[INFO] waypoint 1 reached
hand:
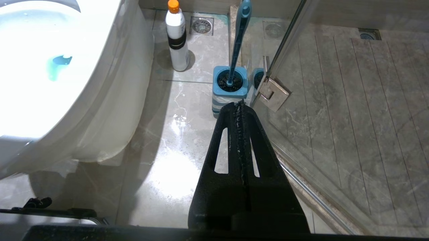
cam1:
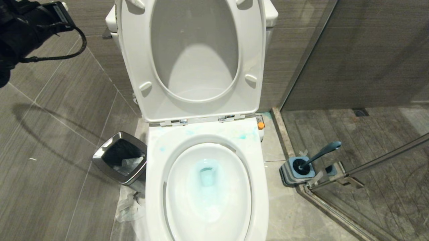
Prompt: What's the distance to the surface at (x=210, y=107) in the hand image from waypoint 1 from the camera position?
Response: 0.794 meters.

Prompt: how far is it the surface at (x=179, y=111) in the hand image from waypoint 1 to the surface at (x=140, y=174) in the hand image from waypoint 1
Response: 0.248 meters.

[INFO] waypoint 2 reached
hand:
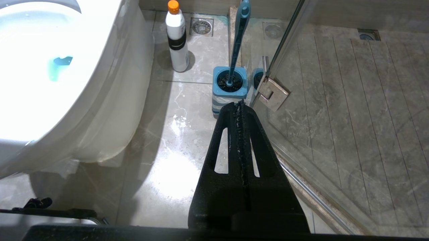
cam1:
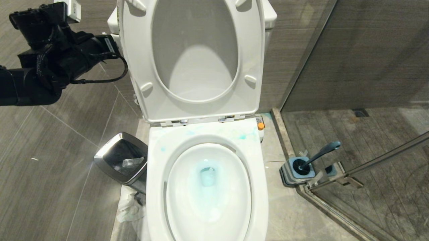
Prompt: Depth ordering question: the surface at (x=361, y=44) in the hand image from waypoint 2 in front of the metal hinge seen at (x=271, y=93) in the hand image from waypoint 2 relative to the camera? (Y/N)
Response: Y.

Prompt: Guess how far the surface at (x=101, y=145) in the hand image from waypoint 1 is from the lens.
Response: 0.539 meters.

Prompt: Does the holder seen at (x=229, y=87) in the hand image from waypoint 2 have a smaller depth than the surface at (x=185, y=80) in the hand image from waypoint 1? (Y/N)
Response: Y.

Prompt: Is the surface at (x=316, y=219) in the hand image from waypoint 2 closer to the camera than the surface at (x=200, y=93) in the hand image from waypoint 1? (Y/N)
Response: Y.

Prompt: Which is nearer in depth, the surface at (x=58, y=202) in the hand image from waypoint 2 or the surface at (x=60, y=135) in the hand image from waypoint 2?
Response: The surface at (x=60, y=135) in the hand image from waypoint 2.

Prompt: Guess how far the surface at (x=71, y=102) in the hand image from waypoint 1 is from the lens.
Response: 0.333 meters.

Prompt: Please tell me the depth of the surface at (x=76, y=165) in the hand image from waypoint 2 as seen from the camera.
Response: 0.685 meters.

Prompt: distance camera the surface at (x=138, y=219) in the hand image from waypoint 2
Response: 0.639 meters.

